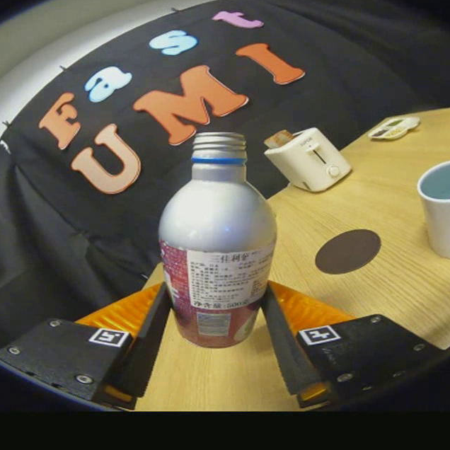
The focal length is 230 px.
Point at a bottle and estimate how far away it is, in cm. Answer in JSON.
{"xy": [216, 226], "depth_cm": 9.7}
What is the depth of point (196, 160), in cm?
10.6
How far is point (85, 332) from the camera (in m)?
0.069
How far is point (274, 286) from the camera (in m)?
0.128
